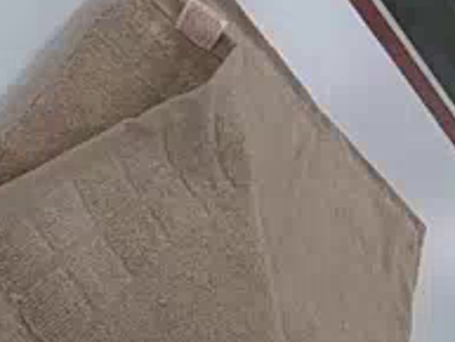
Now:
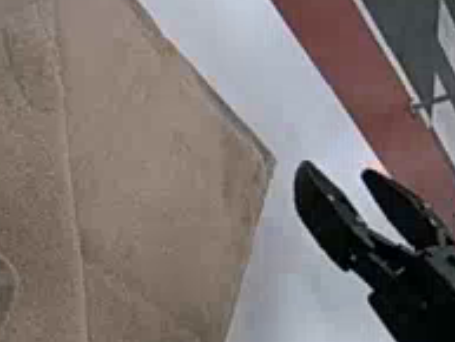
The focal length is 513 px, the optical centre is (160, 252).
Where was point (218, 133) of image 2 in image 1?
[373, 205]
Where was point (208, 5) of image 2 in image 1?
[353, 83]
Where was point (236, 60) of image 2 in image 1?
[381, 133]
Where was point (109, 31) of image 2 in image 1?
[277, 108]
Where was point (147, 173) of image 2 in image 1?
[318, 244]
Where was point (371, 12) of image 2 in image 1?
[445, 91]
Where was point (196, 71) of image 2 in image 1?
[350, 145]
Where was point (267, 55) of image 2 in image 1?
[406, 129]
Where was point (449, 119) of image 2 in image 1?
out of view
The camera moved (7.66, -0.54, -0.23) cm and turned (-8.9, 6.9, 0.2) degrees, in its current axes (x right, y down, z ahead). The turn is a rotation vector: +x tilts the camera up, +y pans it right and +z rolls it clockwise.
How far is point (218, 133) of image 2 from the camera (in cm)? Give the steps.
Match in image 1: (373, 205)
Lens distortion: small
With the camera's turn undone = (373, 205) rotated by (8.9, -6.9, -0.2) degrees = (308, 126)
Parallax in x = 308 − 218 = 90 px
Pixels from centre = 308 − 160 = 148 px
Depth = (focal length × move right − pixels from centre × move ahead) / parallax = (513 × 7.66 − 148 × (-0.23)) / 90 = (3929.58 − (-34.04)) / 90 = 3963.62 / 90 = 44.0 cm
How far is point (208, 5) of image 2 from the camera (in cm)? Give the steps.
Match in image 1: (353, 83)
Lens distortion: small
With the camera's turn undone = (353, 83) rotated by (8.9, -6.9, -0.2) degrees = (294, -3)
Parallax in x = 294 − 208 = 86 px
Pixels from centre = 294 − 160 = 134 px
Depth = (focal length × move right − pixels from centre × move ahead) / parallax = (513 × 7.66 − 134 × (-0.23)) / 86 = (3929.58 − (-30.82)) / 86 = 3960.4 / 86 = 46.1 cm
